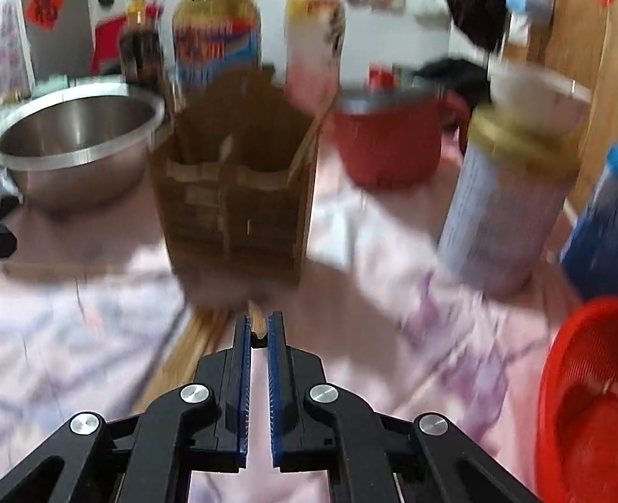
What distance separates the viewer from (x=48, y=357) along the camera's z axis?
0.25 meters

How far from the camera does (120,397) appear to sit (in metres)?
0.24

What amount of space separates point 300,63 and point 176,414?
569mm

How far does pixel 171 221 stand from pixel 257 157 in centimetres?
10.3

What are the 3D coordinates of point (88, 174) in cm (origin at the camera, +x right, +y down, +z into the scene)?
(-26.3, -9.2, 35.8)

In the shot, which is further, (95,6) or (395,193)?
(95,6)

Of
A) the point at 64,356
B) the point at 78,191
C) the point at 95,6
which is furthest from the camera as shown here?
the point at 95,6

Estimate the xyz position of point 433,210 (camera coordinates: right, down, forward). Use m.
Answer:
(0.172, -0.054, 0.462)

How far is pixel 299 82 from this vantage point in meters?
0.54

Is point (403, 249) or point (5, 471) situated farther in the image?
point (403, 249)

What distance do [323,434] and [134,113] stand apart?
57.9 cm

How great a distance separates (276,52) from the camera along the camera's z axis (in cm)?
235.0

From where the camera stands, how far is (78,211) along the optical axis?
40.4cm

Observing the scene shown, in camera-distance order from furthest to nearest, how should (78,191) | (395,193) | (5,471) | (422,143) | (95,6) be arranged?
1. (95,6)
2. (395,193)
3. (422,143)
4. (78,191)
5. (5,471)

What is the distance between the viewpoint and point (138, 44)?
0.46 m

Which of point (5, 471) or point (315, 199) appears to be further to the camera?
point (315, 199)

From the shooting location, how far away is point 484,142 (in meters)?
0.29

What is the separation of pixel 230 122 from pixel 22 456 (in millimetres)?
354

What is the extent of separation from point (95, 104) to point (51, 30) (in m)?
2.62

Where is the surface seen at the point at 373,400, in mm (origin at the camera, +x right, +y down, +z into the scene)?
(55, 120, 265)

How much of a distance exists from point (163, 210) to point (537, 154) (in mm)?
351

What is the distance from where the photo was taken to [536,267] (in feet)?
1.22

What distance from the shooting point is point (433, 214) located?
457 mm
